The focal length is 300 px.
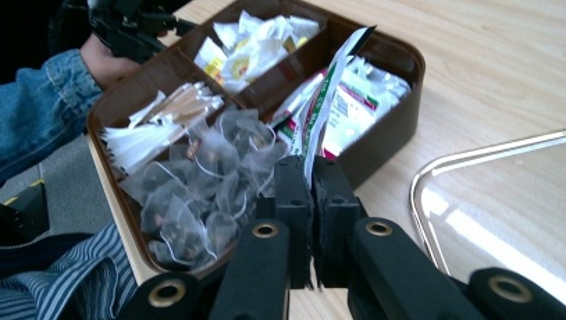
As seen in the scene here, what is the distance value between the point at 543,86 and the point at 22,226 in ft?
5.777

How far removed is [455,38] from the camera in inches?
12.37

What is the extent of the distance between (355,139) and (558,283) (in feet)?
0.489

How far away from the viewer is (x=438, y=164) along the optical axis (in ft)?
0.804

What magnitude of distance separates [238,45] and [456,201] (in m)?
0.268

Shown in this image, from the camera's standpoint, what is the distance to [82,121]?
1.227 ft

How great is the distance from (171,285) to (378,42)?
263mm

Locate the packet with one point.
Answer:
(328,96)

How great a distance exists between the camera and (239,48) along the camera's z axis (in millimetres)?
337

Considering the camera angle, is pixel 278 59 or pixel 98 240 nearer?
pixel 278 59

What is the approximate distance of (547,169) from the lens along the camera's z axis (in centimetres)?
22.1

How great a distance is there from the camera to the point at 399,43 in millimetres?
245

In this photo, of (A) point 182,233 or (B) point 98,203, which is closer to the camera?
(A) point 182,233

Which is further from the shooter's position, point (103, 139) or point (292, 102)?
point (103, 139)

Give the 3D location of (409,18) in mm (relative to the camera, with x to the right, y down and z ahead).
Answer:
(147, -164, 349)

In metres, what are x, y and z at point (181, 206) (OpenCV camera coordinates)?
(-0.076, 0.035, 0.224)

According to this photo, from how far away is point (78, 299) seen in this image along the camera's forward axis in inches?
12.14

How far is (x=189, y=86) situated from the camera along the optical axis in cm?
33.4
